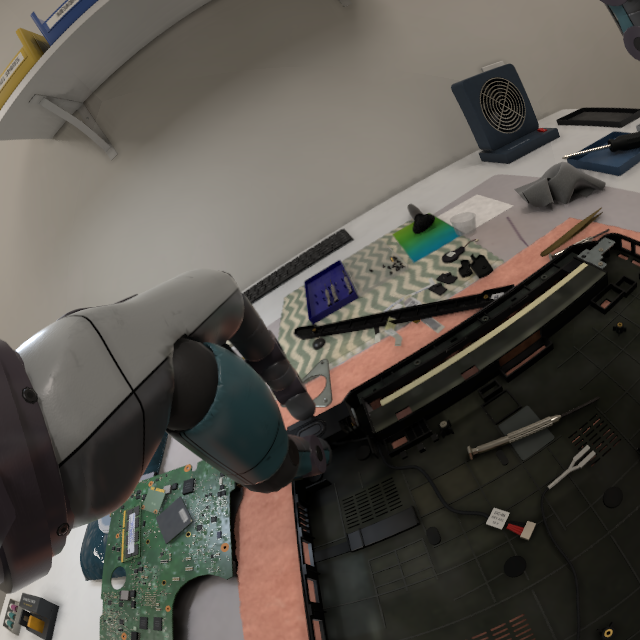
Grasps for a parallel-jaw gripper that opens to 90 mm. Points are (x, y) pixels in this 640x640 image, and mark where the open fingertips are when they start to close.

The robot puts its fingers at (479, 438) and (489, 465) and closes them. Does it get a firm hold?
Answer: Yes

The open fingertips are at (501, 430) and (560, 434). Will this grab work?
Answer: No

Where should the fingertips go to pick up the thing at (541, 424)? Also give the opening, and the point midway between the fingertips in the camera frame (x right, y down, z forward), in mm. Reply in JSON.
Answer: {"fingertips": [[529, 412], [546, 447]], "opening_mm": 28, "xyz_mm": [131, 66, 156]}

